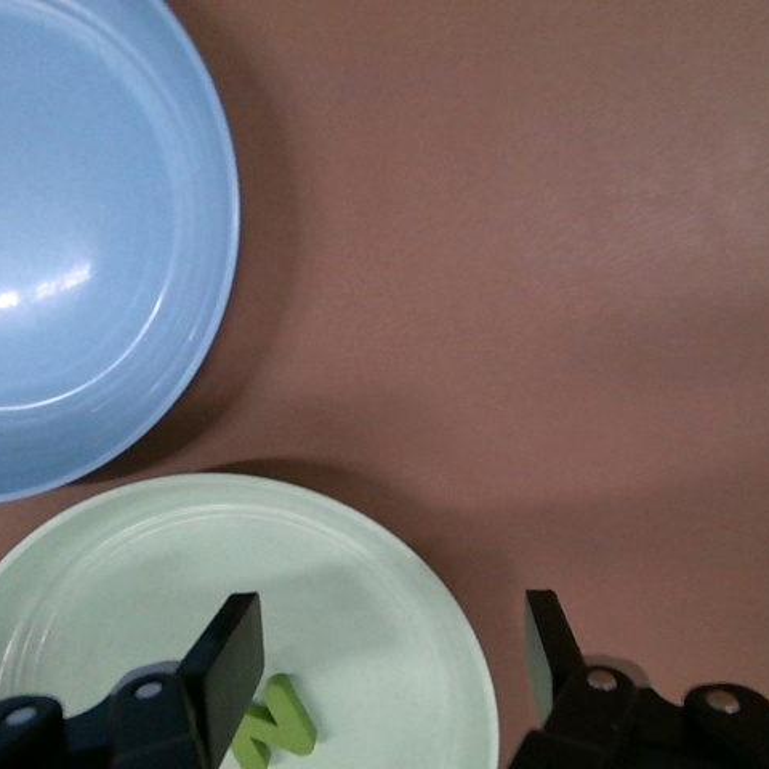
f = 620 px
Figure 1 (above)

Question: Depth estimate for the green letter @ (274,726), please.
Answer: 23.2 cm

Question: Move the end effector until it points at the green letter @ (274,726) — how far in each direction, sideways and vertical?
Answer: Left: 4.9 cm; down: 7.6 cm

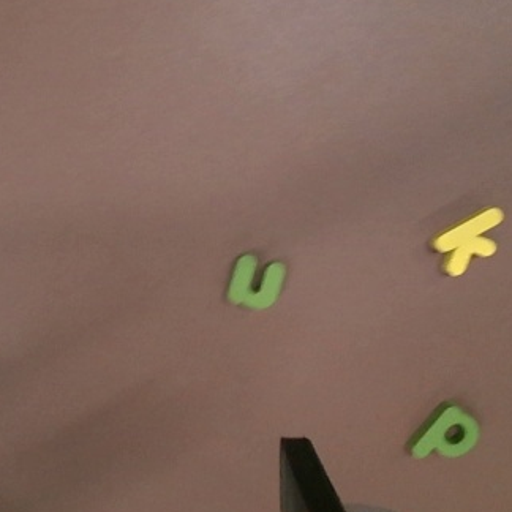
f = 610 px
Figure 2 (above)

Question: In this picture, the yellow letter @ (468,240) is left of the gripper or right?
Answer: Right

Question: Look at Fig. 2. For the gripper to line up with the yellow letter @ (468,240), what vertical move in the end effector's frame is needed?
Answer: Up: 4.1 cm

